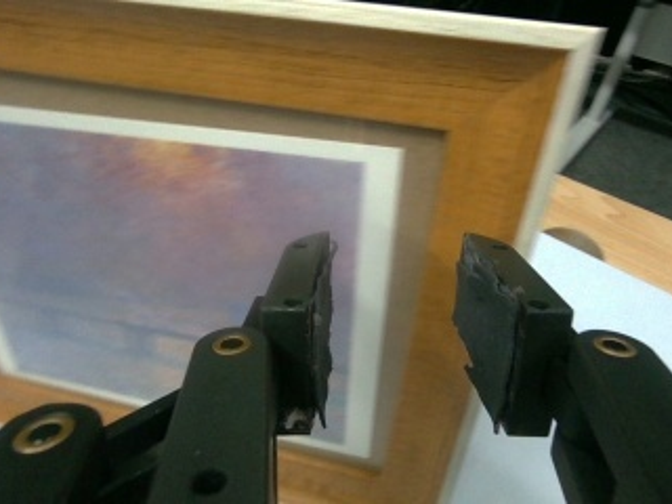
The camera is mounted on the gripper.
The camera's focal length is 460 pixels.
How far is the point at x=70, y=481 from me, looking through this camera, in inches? 1.9 inches
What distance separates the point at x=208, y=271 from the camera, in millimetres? 171 millimetres
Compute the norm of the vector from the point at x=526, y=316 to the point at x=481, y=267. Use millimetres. 19 millimetres
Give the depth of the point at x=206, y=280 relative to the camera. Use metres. 0.173 metres
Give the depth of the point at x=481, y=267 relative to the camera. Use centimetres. 8.8 centimetres
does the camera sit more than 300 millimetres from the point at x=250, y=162 no
